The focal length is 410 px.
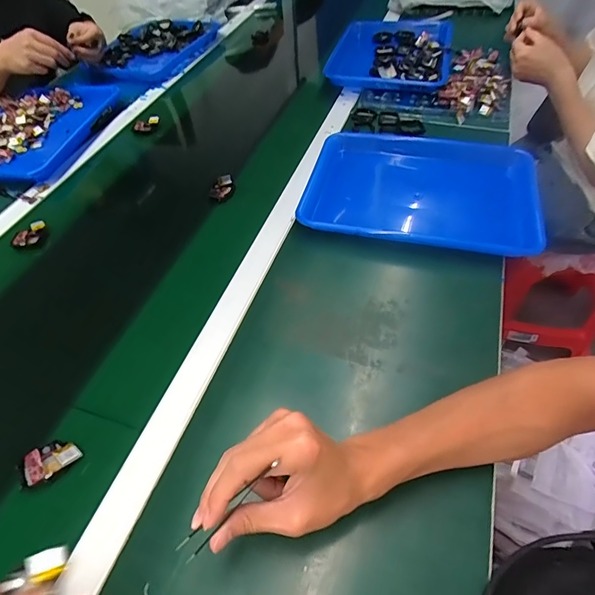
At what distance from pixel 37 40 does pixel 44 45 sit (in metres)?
0.014

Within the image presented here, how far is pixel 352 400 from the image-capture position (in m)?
0.438

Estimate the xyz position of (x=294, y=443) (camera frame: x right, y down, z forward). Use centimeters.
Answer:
(-0.2, 10.3, 28.9)

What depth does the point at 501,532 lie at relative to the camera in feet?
2.838

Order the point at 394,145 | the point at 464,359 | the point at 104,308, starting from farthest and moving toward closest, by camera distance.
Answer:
the point at 104,308, the point at 394,145, the point at 464,359

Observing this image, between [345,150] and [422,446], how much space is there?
1.748ft

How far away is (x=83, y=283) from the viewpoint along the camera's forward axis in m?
1.302

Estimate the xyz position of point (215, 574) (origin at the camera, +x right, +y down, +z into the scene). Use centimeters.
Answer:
(-6.9, 23.5, 34.7)

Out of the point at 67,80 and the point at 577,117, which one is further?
the point at 67,80

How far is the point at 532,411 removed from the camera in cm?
35.5

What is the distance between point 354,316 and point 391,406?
118 millimetres

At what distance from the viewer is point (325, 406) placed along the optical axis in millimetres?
449

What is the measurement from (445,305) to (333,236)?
7.27 inches

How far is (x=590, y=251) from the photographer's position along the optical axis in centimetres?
90.5

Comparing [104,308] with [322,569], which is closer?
[322,569]

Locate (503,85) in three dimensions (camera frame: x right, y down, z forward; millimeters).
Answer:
(409, -420, 812)

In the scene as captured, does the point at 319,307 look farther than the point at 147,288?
No

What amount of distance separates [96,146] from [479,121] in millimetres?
717

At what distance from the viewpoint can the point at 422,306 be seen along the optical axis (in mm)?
501

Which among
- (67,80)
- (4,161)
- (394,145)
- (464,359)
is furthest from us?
(67,80)

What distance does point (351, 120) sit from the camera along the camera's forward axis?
0.788 metres

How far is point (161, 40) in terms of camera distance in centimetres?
107.7

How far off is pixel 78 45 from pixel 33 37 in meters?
0.093
